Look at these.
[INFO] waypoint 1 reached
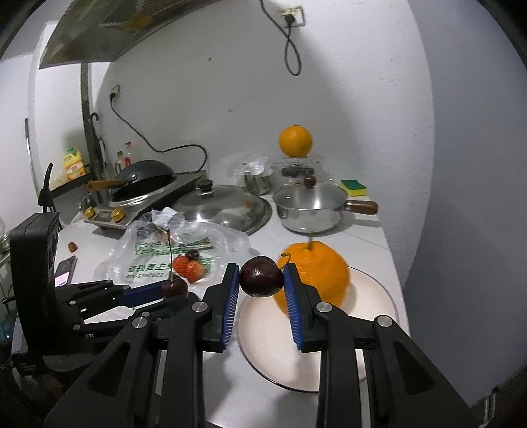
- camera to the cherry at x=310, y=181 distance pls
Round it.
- 41 cm or so.
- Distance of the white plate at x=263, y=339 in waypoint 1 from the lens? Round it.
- Around 20 cm.
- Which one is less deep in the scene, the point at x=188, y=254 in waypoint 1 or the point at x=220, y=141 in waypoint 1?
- The point at x=188, y=254 in waypoint 1 is closer.
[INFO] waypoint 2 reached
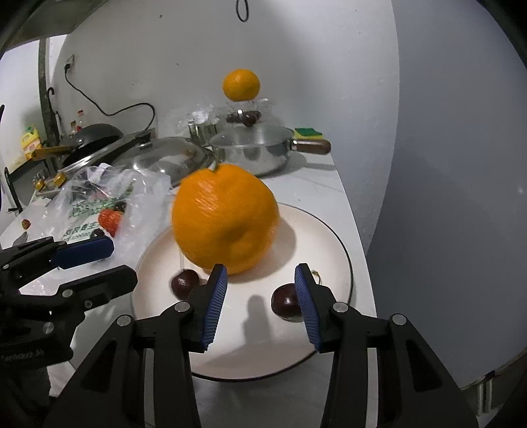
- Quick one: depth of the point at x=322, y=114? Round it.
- Its depth is about 55 cm.
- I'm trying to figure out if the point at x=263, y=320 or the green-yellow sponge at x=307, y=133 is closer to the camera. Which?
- It's the point at x=263, y=320.
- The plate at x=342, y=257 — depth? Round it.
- I'd say 15 cm.
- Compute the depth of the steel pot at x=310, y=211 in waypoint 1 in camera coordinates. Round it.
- 37 cm, roughly.
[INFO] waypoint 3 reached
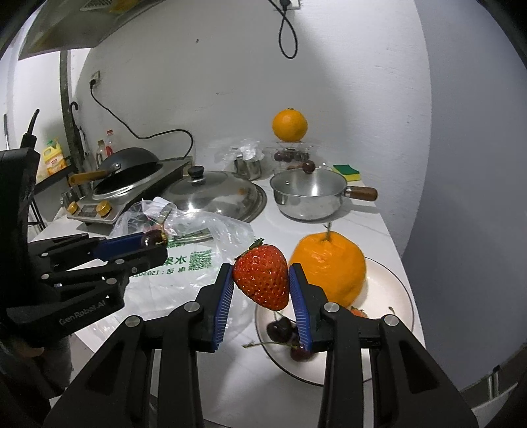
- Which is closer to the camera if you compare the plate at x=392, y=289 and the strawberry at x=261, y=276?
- That's the strawberry.
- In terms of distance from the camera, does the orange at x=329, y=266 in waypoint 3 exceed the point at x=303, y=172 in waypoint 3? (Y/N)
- N.
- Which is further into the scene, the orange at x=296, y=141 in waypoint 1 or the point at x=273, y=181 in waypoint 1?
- That's the point at x=273, y=181 in waypoint 1.
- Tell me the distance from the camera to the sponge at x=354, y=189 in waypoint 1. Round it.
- The camera is 56 cm from the sponge at x=354, y=189 in waypoint 1.
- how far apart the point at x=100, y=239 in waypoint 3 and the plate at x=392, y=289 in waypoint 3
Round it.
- Roughly 32 cm.
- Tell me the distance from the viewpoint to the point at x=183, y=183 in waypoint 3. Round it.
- 48 cm or so.
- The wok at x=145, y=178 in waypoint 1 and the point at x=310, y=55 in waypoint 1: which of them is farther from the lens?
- The wok at x=145, y=178 in waypoint 1 is more distant.
